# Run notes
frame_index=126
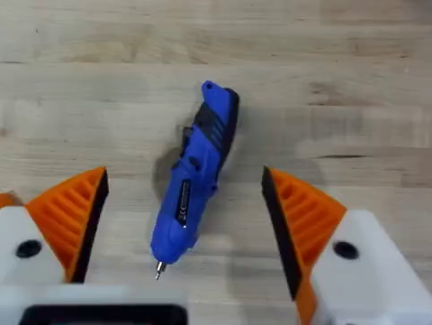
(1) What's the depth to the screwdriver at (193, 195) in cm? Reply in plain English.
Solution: Measured from the camera, the screwdriver at (193, 195) is 35.4 centimeters away.
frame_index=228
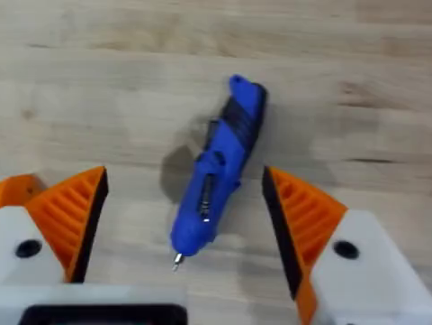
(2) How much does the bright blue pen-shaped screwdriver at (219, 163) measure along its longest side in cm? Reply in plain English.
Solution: Lengthwise, the bright blue pen-shaped screwdriver at (219, 163) comes in at around 20.0 centimeters.
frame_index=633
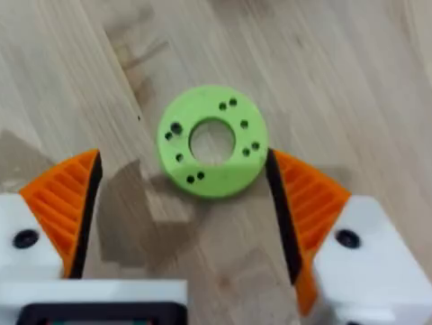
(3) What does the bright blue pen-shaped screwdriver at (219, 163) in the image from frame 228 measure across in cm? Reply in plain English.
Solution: The span of the bright blue pen-shaped screwdriver at (219, 163) in the image from frame 228 from edge to edge is 5.4 centimeters.
